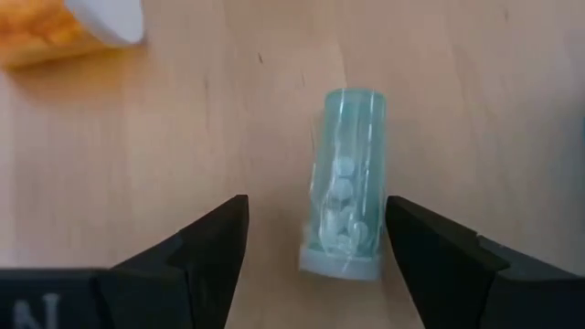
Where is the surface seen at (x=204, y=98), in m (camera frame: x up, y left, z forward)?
(0.028, 0.037, 0.124)

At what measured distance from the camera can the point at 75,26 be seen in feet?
0.357

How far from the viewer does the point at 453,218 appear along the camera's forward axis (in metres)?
0.116

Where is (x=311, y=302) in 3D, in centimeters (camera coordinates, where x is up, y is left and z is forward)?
(-5.3, -0.7, 11.2)

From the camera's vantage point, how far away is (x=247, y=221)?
11.1 centimetres

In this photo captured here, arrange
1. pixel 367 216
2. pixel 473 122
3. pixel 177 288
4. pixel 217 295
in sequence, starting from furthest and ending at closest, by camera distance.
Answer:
pixel 473 122
pixel 367 216
pixel 217 295
pixel 177 288

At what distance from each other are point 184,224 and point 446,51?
0.131m

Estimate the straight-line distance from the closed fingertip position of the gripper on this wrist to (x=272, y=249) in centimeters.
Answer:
2.4

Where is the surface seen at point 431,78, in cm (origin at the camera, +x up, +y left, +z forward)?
(3.7, -5.9, 12.4)

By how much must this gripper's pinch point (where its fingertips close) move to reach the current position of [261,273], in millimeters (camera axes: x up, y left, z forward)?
(-24, 22, 5)

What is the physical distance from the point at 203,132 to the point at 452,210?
0.347 feet

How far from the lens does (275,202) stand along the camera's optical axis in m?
0.118

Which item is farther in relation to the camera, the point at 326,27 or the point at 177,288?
the point at 326,27

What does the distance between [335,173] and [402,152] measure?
35mm

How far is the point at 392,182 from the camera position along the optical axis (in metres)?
0.118

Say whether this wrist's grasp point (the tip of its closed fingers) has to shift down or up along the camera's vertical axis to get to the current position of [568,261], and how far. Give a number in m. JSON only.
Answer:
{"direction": "down", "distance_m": 0.019}

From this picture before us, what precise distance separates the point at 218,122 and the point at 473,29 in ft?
0.384

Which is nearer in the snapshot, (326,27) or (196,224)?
(196,224)

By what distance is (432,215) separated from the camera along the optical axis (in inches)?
3.57

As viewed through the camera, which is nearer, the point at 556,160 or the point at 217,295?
the point at 217,295

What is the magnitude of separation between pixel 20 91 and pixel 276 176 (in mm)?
117

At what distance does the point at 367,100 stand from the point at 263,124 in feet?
0.140

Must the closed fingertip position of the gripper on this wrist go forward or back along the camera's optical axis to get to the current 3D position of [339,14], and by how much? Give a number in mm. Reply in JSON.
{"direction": "forward", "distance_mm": 20}

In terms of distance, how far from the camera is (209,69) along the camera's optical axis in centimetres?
12.6

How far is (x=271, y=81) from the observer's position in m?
0.125

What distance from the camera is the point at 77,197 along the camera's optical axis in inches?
4.70

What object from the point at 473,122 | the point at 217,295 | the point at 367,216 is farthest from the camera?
the point at 473,122
